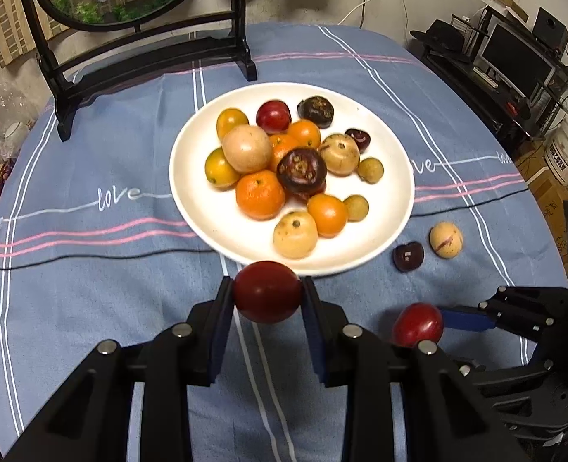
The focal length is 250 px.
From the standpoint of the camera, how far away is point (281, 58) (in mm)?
386

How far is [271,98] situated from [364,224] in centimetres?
19.8

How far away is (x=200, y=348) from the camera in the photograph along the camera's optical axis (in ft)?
0.238

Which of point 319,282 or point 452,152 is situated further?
point 452,152

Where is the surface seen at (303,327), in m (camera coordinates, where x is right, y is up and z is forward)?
(0.017, -0.080, 0.201)

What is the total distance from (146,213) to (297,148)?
0.510ft

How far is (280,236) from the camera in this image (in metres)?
0.194

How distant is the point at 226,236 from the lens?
21.4 cm

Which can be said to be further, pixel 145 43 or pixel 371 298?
pixel 145 43

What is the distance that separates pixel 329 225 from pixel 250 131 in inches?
4.05

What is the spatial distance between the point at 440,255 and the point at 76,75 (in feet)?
2.519

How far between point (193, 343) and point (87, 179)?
0.289 m

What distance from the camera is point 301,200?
24.8 centimetres

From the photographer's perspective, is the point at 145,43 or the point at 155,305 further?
the point at 145,43

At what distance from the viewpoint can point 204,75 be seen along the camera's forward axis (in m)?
0.359

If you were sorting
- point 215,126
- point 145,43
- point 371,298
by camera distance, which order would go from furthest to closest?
point 145,43 > point 215,126 > point 371,298

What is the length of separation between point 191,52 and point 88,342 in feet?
1.454

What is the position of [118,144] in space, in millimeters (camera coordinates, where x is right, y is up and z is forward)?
(-217, 112, 268)

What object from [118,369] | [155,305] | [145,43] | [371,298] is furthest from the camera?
[145,43]

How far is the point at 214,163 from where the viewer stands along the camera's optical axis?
221mm

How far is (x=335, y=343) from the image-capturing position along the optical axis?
0.077m

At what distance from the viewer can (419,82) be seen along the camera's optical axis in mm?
387

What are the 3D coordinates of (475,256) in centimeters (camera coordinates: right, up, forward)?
(23.0, -3.4, 23.9)
